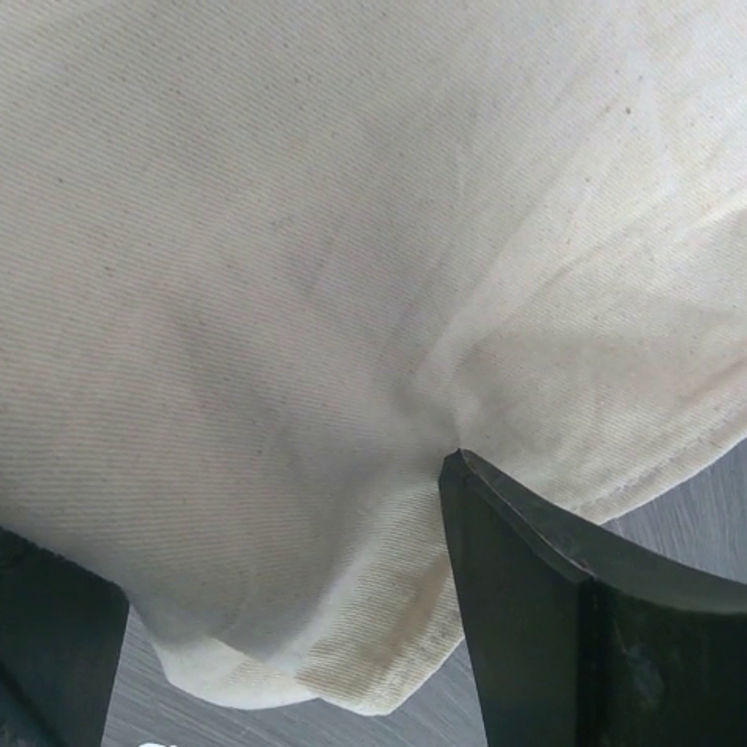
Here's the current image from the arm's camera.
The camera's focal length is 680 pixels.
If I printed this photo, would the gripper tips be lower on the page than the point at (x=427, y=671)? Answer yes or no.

no

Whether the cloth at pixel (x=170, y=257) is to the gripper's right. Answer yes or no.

no

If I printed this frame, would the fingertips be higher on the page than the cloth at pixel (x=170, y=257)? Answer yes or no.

no

